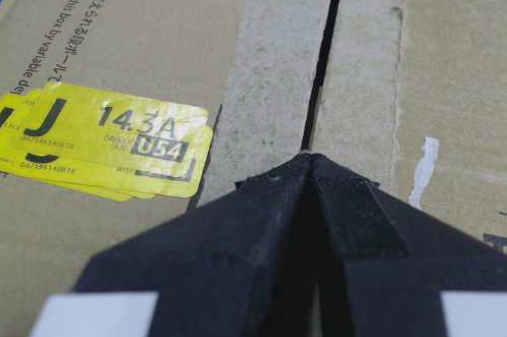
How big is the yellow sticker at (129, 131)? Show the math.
Physical span ≈ 5.5 cm
Edge pixels: (28, 114), (208, 145)
Span in the image = √((208 - 28)² + (145 - 114)²) = 183 px
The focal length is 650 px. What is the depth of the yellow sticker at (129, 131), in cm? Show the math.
Depth = focal length × physical span / span in the image = 650 × 5.5 / 183 = 19.5 cm
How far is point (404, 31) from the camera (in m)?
0.239
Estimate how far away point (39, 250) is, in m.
0.166
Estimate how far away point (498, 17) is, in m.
0.251
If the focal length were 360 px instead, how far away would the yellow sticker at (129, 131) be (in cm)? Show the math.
Depth = focal length × physical span / span in the image = 360 × 5.5 / 183 = 10.8 cm
